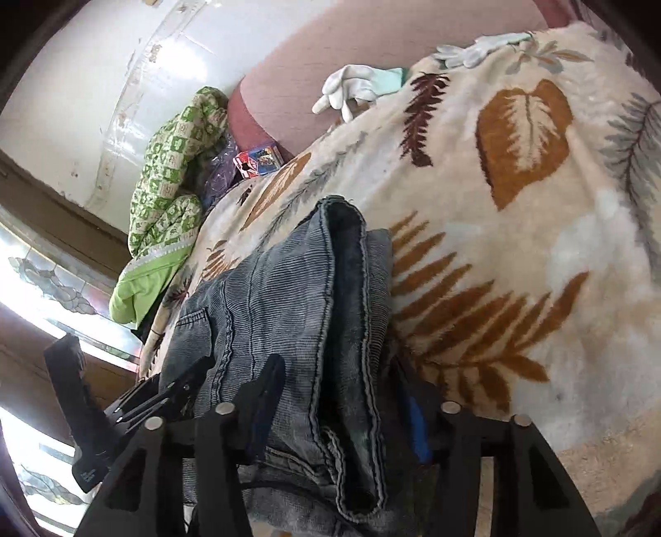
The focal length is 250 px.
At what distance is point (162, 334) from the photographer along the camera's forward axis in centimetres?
51.3

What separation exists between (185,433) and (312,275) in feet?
0.313

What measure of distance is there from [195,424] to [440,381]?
110 mm

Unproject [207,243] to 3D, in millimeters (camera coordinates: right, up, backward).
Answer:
(-279, 106, -499)

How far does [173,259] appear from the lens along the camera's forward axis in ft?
1.655

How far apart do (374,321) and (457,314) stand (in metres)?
0.049

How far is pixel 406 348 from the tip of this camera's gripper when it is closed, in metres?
0.040

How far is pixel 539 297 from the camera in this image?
0.096 meters

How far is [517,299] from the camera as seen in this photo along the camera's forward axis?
104mm

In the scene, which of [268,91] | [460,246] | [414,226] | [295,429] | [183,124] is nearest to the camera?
[295,429]

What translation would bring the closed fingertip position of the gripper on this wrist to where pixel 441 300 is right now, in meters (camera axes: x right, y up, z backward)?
(0.059, 0.032, -0.006)

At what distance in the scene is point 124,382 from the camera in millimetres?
723

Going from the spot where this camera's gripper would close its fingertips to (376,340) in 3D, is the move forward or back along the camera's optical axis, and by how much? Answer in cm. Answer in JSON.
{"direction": "back", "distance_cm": 2.2}

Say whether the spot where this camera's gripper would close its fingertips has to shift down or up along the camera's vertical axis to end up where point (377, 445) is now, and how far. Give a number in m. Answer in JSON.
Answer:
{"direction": "down", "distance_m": 0.023}

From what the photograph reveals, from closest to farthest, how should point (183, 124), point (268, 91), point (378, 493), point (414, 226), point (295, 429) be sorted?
1. point (378, 493)
2. point (295, 429)
3. point (414, 226)
4. point (268, 91)
5. point (183, 124)

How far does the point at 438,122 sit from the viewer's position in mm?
193

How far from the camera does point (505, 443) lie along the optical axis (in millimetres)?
57

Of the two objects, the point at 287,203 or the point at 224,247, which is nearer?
the point at 287,203

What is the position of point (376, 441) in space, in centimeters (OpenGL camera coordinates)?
(1.6, -5.7, -8.4)

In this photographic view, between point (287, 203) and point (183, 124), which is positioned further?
point (183, 124)

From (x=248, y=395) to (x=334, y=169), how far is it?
0.876 feet

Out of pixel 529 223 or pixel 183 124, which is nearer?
pixel 529 223

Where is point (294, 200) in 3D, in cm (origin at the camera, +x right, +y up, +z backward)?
(-5.2, 11.7, -30.8)

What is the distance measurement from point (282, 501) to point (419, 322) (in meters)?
0.125

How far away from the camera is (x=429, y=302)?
0.458 feet

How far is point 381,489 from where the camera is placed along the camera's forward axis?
0.245ft

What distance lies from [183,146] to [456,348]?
0.628 metres
